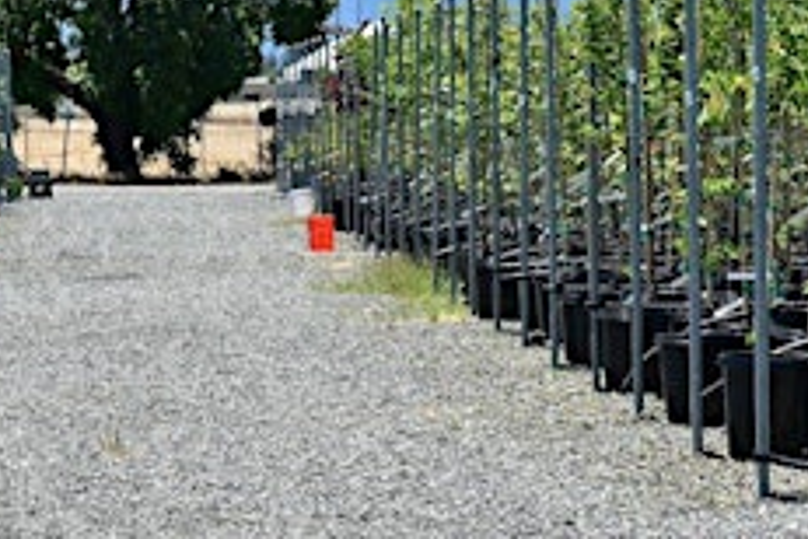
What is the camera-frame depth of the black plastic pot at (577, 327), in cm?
1575.8
